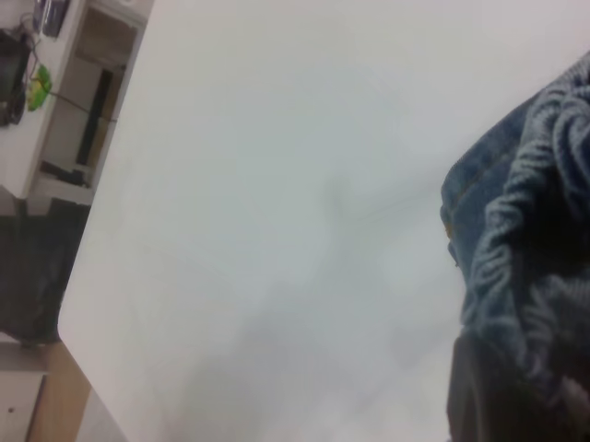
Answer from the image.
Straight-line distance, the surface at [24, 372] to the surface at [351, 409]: 101.7 in.
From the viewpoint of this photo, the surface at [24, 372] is 100.7 in away.
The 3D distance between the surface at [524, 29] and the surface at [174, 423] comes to 16.4 in.
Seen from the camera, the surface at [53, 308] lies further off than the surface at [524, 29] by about 59.9 in.
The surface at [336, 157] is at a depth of 16.5 in.
